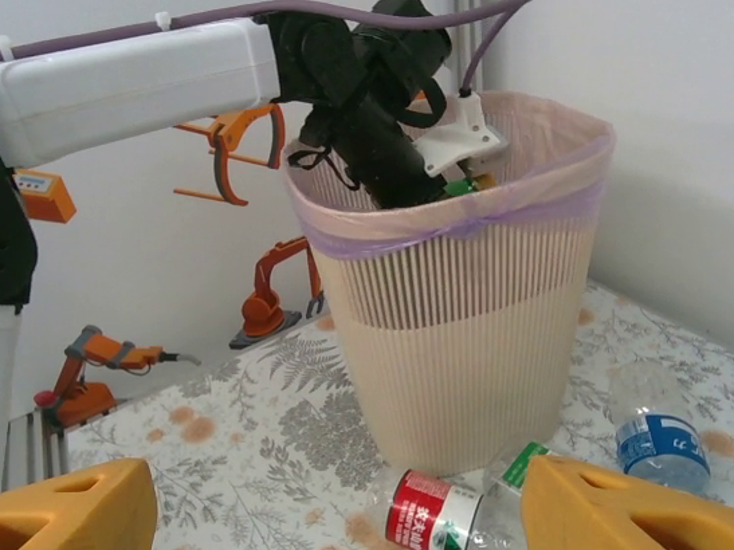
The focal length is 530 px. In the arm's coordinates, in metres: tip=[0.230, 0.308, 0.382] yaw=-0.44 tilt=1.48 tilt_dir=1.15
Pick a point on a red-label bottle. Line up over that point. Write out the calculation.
Red-label bottle: at (431, 514)
Where the gripper would land: below the picture
Offset right in the picture ≈ 0.028 m
Offset up in the picture ≈ 0.201 m
Picture right, in the arm's axes = (cos(yaw), sin(yaw)) = (cos(-0.44), sin(-0.44)) = (0.905, -0.426)
Picture up, in the arm's axes = (-sin(yaw), cos(yaw)) = (0.426, 0.905)
Move = offset right × picture right + offset up × picture up = 0.028 × (0.905, -0.426) + 0.201 × (0.426, 0.905) = (0.111, 0.170) m
New position = tip + move = (0.230, 0.308) + (0.111, 0.170) = (0.341, 0.478) m
Length of the move = √(0.111² + 0.170²) = 0.203 m
Lined up already (within 0.02 m)? 0.203 ≥ 0.02, so no
